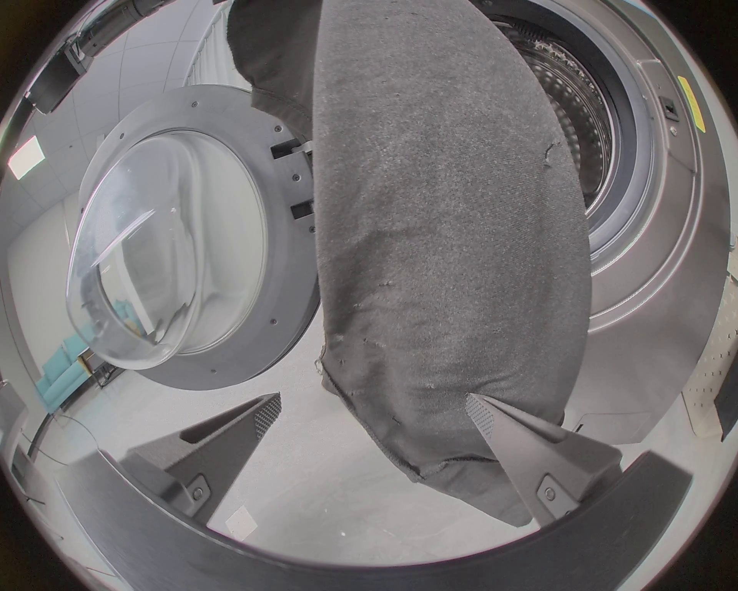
Which one is farther, camera-wise: pixel column 258, row 213 or pixel column 363, row 478?
Answer: pixel column 363, row 478
I'd like the distance from the camera to pixel column 358, row 432.
Answer: 383 mm
Checking: how far is pixel column 262, row 338 from my camera right now?
Answer: 244 mm
what is distance of pixel column 323, row 474 to the camera
Answer: 304 mm
Find the depth of pixel column 237, row 228.
Answer: 202 mm
Estimate the distance between the camera and pixel column 250, row 272.
Answer: 220 mm
